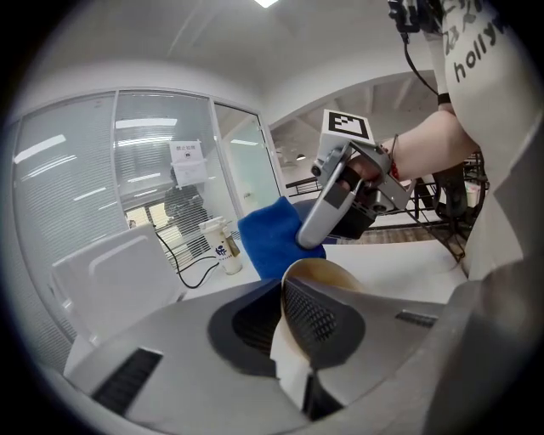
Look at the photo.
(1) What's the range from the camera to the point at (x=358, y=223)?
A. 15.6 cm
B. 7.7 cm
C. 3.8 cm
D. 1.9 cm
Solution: A.
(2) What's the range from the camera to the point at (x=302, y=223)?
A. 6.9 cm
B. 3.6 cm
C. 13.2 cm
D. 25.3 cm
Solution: C.
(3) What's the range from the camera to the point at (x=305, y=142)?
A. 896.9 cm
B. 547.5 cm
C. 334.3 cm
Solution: C.
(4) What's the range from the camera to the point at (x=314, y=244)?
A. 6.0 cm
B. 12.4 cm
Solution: B.
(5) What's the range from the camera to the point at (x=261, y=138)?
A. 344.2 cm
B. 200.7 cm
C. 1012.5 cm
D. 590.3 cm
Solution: B.
